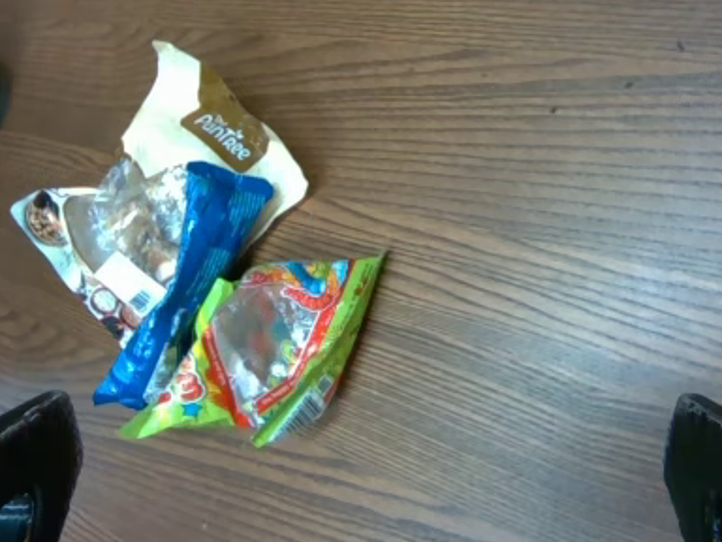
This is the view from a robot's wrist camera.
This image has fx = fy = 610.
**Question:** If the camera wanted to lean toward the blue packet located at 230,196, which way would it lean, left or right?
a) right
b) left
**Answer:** b)

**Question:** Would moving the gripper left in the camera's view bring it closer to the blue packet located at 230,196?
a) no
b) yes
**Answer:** b)

